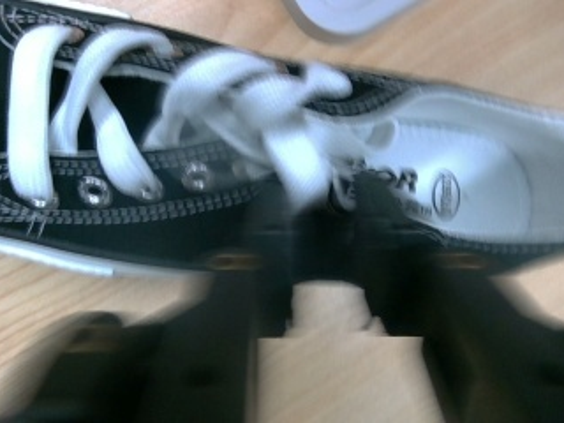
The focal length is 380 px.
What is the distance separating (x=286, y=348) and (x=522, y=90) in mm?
161

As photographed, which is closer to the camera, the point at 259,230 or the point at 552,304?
the point at 259,230

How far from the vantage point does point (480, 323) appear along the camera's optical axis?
0.059 meters

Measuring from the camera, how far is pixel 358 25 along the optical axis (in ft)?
0.509

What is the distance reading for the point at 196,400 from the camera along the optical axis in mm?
49

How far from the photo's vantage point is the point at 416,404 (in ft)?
0.568

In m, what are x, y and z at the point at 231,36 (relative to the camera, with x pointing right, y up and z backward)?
(-0.021, 0.073, -0.160)

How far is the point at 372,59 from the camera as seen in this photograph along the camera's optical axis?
0.166 meters

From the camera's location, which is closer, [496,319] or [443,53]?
[496,319]

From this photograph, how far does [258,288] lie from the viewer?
72 mm

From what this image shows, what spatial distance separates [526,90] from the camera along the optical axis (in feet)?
0.571

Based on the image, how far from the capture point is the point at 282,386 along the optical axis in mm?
168

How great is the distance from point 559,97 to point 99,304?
0.746ft

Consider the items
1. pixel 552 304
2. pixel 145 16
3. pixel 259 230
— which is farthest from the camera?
pixel 552 304

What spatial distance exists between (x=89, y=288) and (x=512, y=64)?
0.212m

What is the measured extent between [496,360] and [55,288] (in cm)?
16.1

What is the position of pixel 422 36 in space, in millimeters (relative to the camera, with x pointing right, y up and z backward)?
(63, 79, -168)
